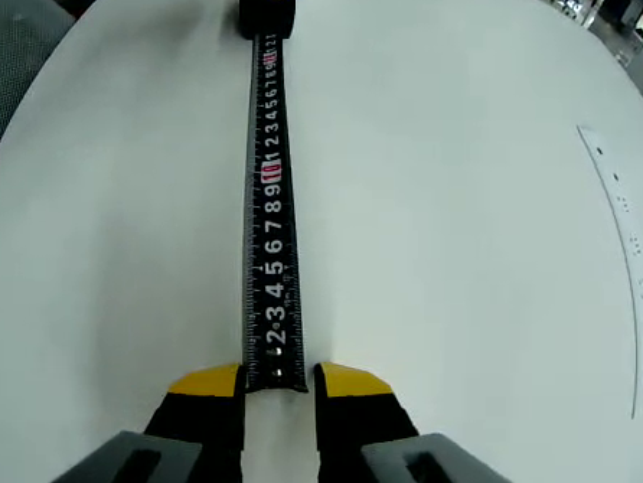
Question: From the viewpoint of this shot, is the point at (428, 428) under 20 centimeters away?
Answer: yep

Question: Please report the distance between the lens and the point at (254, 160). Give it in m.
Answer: 0.153 meters

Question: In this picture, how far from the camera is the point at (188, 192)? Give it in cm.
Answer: 15.1 centimeters

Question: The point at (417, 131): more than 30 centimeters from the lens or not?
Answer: nope

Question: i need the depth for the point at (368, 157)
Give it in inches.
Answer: 6.7 inches

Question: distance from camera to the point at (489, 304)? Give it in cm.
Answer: 14.8 centimeters

